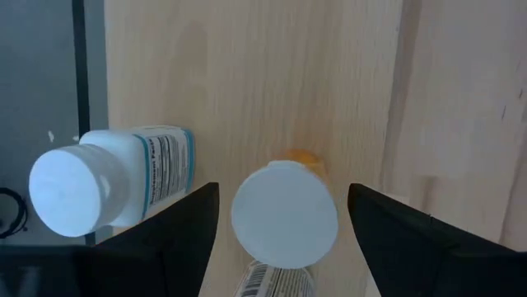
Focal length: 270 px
[request] Distance between end-effector fingertips and the white bottle at <107, 180> (cm)?
[reply] 7.2
